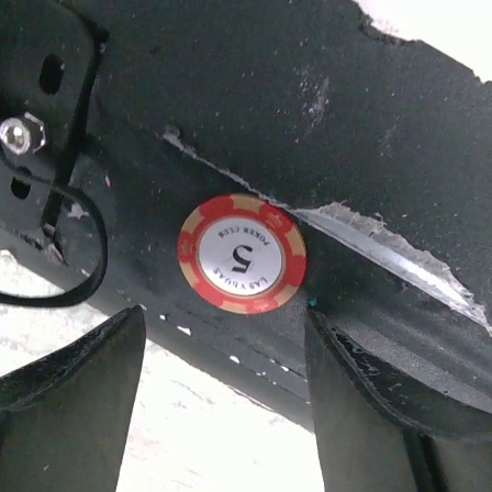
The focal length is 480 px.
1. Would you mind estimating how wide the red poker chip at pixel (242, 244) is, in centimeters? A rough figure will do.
About 4 cm
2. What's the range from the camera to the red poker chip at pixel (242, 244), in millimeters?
About 144 mm
